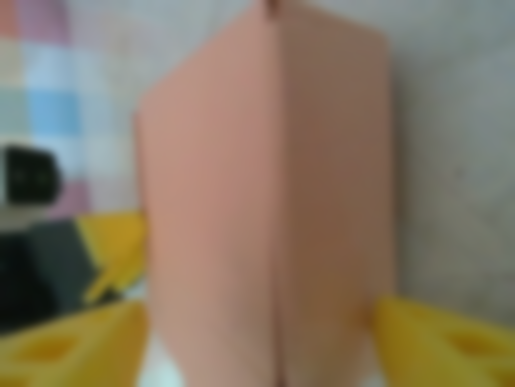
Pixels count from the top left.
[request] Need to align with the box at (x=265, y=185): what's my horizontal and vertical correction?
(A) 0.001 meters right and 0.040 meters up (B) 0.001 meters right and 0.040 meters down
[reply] A
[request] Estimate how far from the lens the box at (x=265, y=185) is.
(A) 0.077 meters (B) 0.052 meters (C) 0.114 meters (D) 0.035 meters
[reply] A
